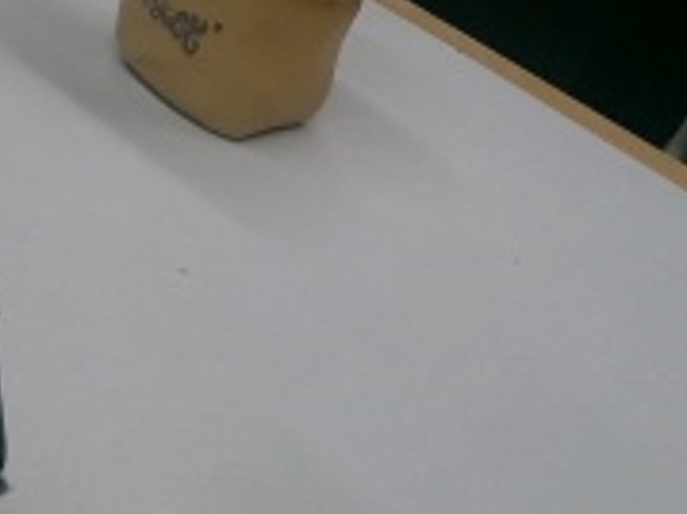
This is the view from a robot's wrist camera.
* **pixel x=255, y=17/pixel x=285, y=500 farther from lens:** Pixel x=255, y=17.
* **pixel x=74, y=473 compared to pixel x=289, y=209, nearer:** Pixel x=74, y=473.
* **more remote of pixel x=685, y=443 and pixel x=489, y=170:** Pixel x=489, y=170.
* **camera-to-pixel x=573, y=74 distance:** 1.723 meters.
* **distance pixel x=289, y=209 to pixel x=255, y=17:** 0.065 meters.
